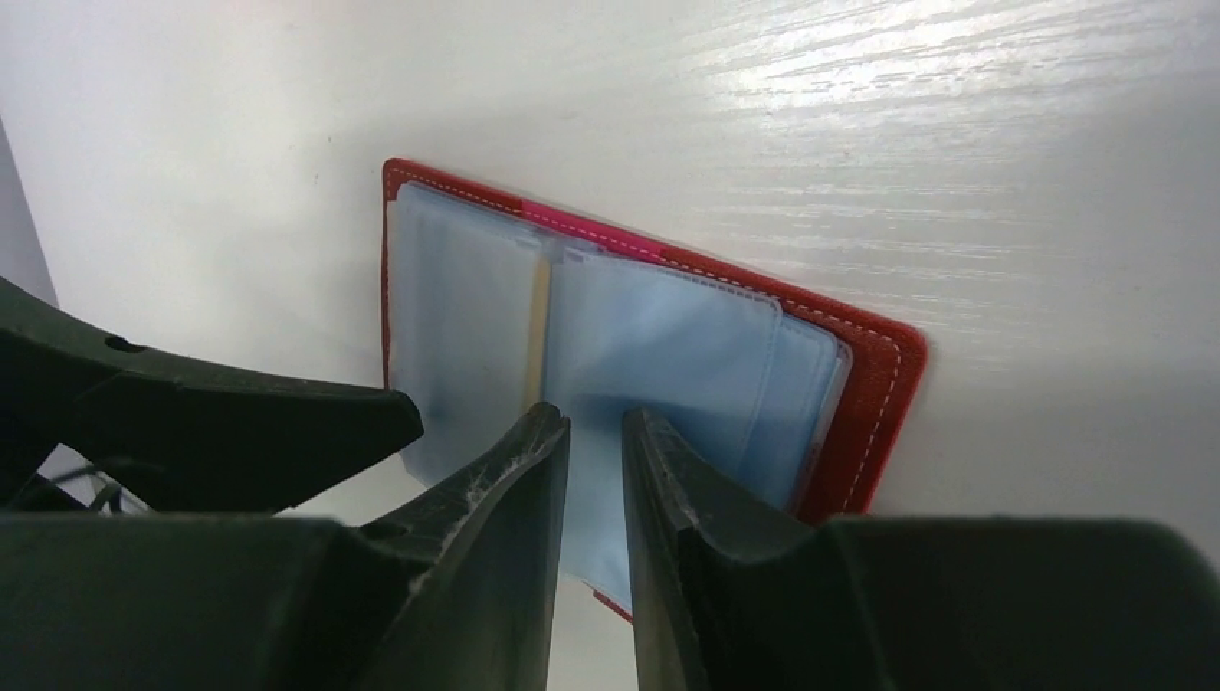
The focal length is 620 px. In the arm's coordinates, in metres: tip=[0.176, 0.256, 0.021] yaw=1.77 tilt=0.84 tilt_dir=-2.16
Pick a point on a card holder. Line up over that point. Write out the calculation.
Card holder: at (676, 360)
Spot straight below the gripper: (615, 407)
Error right in the image ~ 0.017 m
Error up in the image ~ 0.016 m
Image right, in the arm's axes = (cos(yaw), sin(yaw)) = (cos(1.77), sin(1.77)) = (-0.198, 0.980)
Image up, in the arm's axes = (-sin(yaw), cos(yaw)) = (-0.980, -0.198)
Move = error right * image right + error up * image up = 0.017 * (-0.198, 0.980) + 0.016 * (-0.980, -0.198) = (-0.019, 0.013) m
Goal = tip + move = (0.176, 0.256) + (-0.019, 0.013) = (0.157, 0.269) m
Length of the move = sqrt((-0.019)**2 + 0.013**2) = 0.023 m
Already lined up (within 0.02 m)? 0.023 >= 0.02, so no
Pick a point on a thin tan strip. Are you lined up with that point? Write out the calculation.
Thin tan strip: at (537, 331)
Spot straight below the gripper: (615, 407)
Error right in the image ~ -0.025 m
Error up in the image ~ 0.015 m
Image right, in the arm's axes = (cos(yaw), sin(yaw)) = (cos(1.77), sin(1.77)) = (-0.198, 0.980)
Image up, in the arm's axes = (-sin(yaw), cos(yaw)) = (-0.980, -0.198)
Move = error right * image right + error up * image up = -0.025 * (-0.198, 0.980) + 0.015 * (-0.980, -0.198) = (-0.010, -0.027) m
Goal = tip + move = (0.176, 0.256) + (-0.010, -0.027) = (0.166, 0.229) m
Length of the move = sqrt((-0.010)**2 + (-0.027)**2) = 0.029 m
Lined up (within 0.02 m)? 0.029 >= 0.02, so no
